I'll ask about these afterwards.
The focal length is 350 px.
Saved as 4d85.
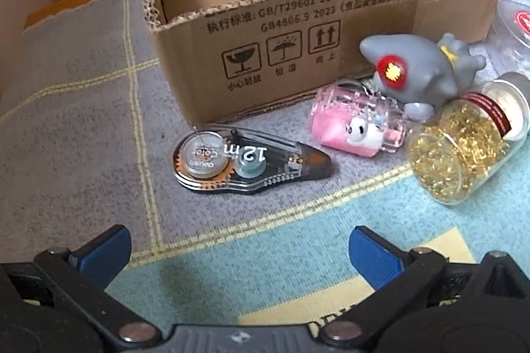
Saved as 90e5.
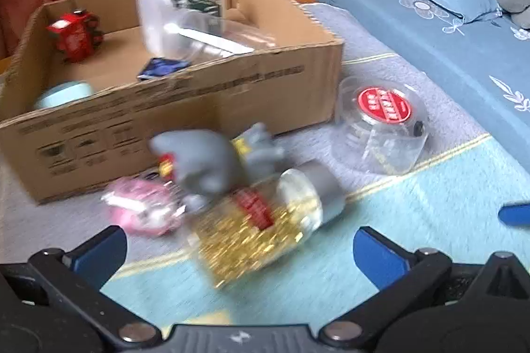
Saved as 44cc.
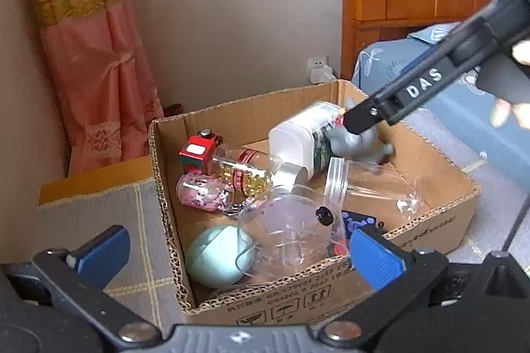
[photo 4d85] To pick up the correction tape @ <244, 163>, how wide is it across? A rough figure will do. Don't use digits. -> four centimetres
